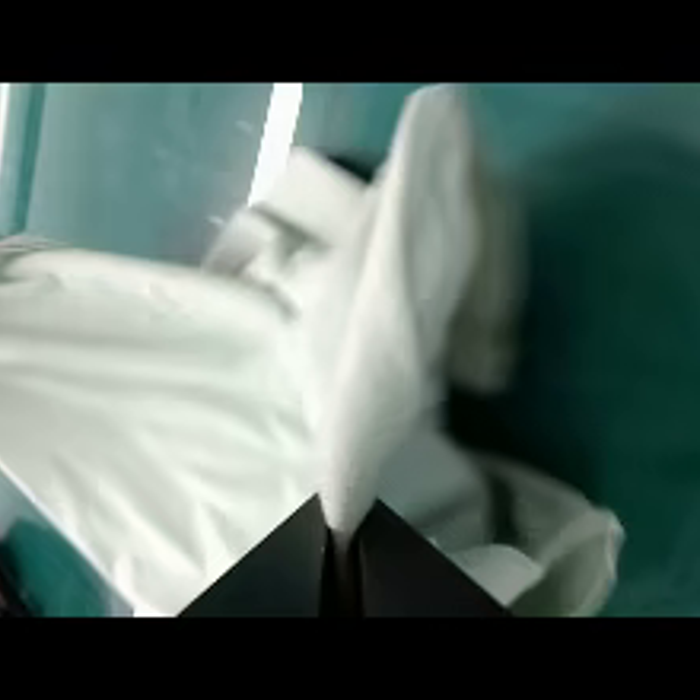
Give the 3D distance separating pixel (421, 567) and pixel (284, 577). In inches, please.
approximately 0.9 inches
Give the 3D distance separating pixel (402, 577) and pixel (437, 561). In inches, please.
approximately 0.4 inches
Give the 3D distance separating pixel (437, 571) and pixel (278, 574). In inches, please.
approximately 1.0 inches
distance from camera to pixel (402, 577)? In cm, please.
approximately 11.7 centimeters
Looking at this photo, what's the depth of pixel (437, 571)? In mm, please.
approximately 119 millimeters
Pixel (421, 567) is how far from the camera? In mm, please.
approximately 121 millimeters
